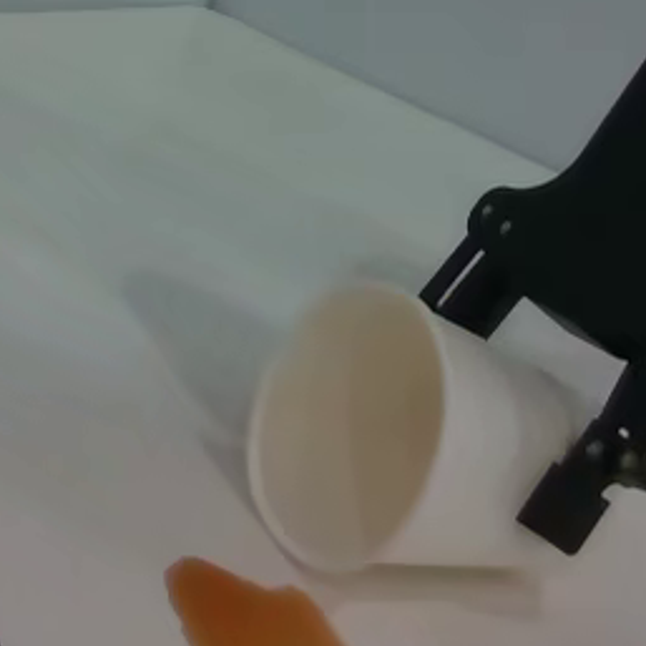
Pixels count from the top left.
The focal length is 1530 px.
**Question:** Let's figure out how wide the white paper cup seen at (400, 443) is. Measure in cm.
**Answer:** 8.2 cm

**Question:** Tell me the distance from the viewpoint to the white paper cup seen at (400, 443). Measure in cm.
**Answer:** 40.0 cm

